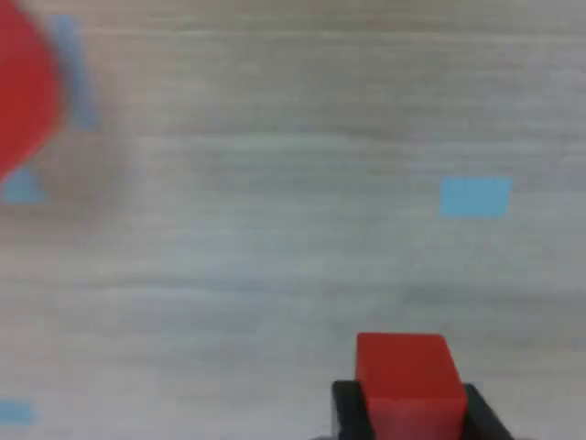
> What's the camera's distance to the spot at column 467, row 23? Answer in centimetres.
19.7 cm
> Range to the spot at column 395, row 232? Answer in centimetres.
24.6 cm
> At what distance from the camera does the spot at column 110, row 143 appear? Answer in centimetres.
23.3 cm
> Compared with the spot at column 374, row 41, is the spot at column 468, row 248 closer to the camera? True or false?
false
